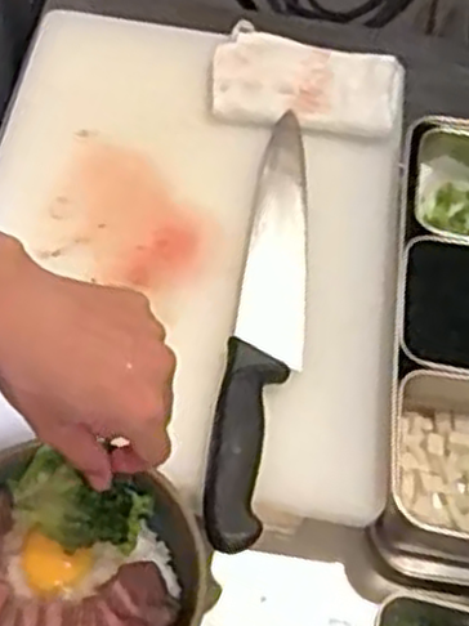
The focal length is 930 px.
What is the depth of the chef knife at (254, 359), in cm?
62.4
